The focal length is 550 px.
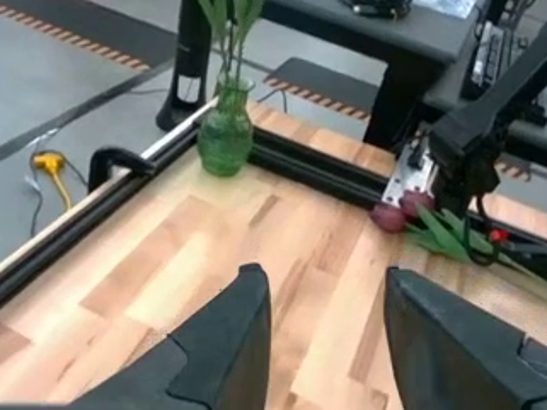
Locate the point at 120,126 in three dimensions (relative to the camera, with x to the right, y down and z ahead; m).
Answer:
(-0.672, -0.344, 2.423)

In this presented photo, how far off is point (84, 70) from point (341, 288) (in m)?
2.485

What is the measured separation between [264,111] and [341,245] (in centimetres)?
31.8

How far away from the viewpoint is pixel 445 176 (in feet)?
2.347

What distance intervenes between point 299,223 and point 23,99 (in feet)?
6.944

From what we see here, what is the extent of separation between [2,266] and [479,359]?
0.554 m

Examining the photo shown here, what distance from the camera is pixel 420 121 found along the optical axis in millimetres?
994

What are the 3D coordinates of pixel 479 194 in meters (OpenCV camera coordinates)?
(0.269, -0.013, 0.716)

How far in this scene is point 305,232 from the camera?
0.699 m

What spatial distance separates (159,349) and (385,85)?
3.262 ft

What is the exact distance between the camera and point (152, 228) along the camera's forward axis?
646mm

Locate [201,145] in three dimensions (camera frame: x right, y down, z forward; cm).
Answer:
(-9.6, -8.0, 74.4)

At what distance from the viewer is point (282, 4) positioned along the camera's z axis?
99.8 centimetres

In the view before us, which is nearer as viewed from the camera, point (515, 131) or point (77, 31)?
point (515, 131)

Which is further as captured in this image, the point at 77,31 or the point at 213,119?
the point at 77,31

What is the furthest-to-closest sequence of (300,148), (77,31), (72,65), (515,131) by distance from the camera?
(77,31)
(72,65)
(515,131)
(300,148)

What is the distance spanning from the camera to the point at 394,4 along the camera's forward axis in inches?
39.92

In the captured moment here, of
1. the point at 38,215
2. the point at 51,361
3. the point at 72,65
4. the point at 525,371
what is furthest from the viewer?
the point at 72,65

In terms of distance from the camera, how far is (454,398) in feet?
0.245

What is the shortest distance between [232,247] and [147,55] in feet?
8.662

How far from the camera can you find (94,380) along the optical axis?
0.477 m

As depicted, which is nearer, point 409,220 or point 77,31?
point 409,220

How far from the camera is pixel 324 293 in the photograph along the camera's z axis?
619mm
